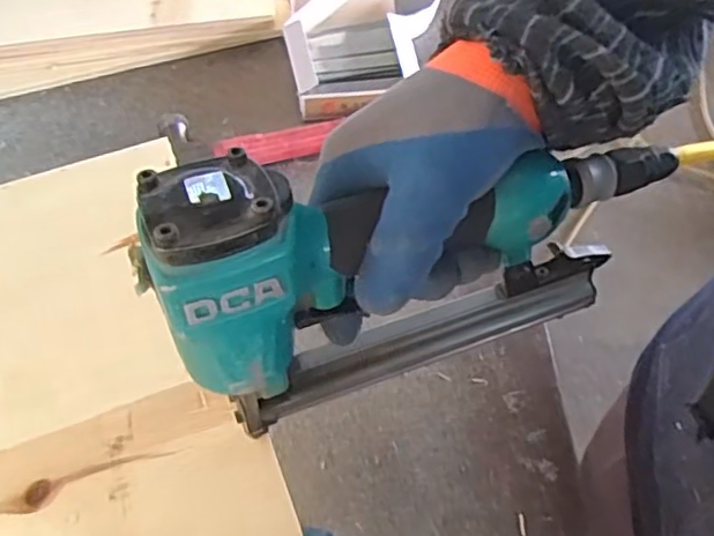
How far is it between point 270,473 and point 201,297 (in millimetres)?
148

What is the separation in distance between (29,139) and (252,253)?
1.764 feet

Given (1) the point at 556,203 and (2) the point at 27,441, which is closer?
(1) the point at 556,203

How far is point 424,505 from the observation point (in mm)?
483

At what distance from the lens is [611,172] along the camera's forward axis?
34.9 cm

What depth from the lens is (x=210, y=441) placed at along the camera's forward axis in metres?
0.382

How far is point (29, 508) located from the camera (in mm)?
365

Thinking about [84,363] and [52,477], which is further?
[84,363]

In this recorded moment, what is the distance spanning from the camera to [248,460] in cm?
37.5

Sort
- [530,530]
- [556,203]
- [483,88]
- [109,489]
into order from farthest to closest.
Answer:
[530,530], [109,489], [556,203], [483,88]

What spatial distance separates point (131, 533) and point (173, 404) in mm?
71

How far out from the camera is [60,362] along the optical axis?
16.28 inches

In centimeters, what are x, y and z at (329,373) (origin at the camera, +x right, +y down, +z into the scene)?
(-1.4, 5.5, 36.2)

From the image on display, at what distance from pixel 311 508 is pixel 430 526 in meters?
0.082

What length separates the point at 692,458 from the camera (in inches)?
19.62

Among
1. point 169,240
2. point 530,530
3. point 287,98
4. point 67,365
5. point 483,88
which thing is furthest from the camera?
point 287,98

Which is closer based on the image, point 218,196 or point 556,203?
point 218,196

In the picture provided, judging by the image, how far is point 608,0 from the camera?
1.011ft

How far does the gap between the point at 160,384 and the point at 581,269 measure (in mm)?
251

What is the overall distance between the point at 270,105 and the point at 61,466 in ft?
1.418

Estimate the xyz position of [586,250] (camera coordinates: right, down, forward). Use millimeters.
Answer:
(130, -10, 393)

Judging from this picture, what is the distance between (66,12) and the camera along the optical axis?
758mm

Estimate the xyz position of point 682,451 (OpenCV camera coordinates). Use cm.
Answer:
(24.2, 13.6, 51.7)
